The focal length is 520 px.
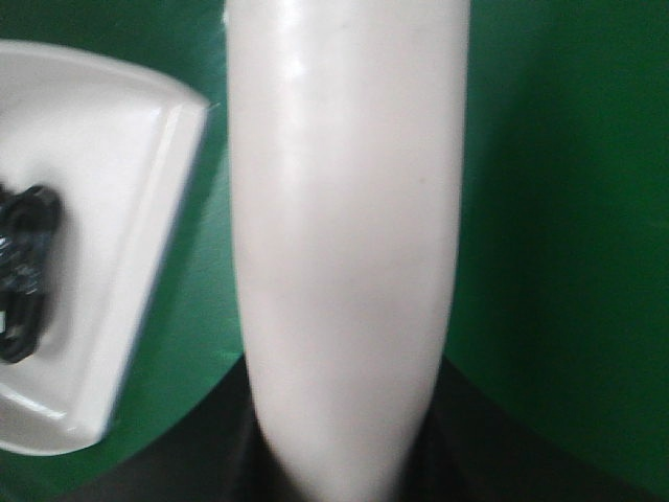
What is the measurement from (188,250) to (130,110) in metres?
0.10

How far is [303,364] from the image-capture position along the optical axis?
3.21 inches

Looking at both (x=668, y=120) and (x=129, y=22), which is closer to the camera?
(x=668, y=120)

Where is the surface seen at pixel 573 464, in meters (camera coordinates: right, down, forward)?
(0.031, 0.030, 0.067)

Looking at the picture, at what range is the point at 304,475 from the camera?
6.3cm

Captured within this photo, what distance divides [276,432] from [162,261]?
0.27m

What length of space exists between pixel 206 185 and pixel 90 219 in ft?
0.27

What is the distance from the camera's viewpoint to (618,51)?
0.29 metres

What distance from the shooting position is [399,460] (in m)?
0.07

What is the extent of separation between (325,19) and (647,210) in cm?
27.4

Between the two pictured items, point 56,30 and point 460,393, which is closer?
point 460,393

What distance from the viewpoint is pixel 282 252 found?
0.262ft

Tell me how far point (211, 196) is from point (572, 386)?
9.42 inches

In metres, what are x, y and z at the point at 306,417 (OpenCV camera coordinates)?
(-0.004, 0.028, 0.078)

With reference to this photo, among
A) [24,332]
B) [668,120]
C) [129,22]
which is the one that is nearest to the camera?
[668,120]

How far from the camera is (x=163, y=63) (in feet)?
1.06

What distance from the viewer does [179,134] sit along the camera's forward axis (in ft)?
1.08

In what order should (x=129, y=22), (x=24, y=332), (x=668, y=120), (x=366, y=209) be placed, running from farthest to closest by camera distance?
(x=129, y=22) > (x=24, y=332) > (x=668, y=120) > (x=366, y=209)

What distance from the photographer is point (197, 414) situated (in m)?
0.08

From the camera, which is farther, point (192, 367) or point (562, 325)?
point (192, 367)

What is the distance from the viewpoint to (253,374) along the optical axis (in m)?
0.09

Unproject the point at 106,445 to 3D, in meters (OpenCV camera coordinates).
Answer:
(-0.148, 0.137, 0.337)

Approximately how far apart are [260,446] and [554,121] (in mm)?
277
